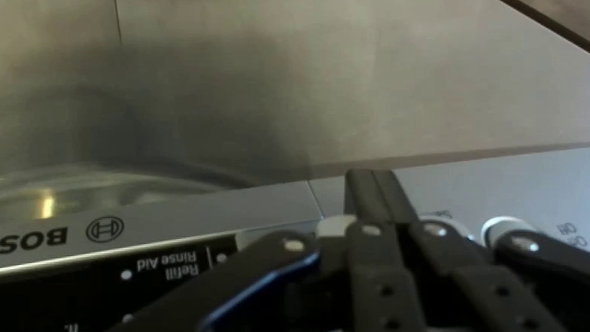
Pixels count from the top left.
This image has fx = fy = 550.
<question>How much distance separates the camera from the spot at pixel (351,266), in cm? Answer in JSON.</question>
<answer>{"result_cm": 11.0}</answer>
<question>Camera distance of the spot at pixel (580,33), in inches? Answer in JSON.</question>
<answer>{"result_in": 14.2}</answer>
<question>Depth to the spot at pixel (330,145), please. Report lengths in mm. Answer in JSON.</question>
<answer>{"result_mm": 250}</answer>
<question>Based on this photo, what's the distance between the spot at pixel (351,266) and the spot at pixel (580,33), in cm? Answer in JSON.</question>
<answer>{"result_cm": 32.4}</answer>
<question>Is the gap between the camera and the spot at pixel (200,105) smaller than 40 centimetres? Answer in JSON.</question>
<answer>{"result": true}</answer>
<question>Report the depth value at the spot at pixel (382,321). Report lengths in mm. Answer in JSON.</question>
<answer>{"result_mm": 91}</answer>
